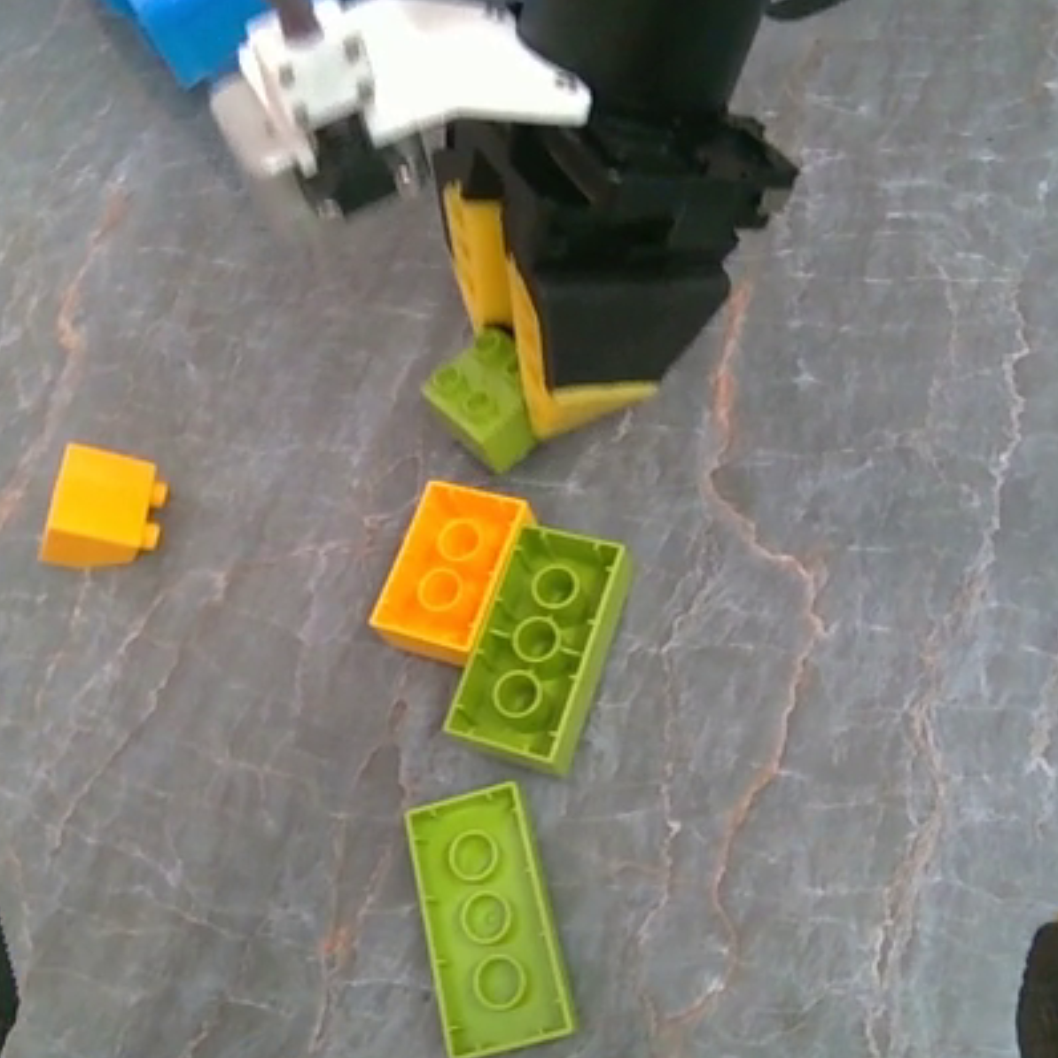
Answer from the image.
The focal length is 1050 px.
If the arm must stay on the far side of the orange cube at (105, 511) from the thicker green brick at (540, 649), which side of the orange cube at (105, 511) should it be on, left or right?
[1] left
[2] right

1

In the camera image, which way should you not move to go from the orange cube at (105, 511) toward the thicker green brick at (540, 649), right or left?
[1] right
[2] left

2

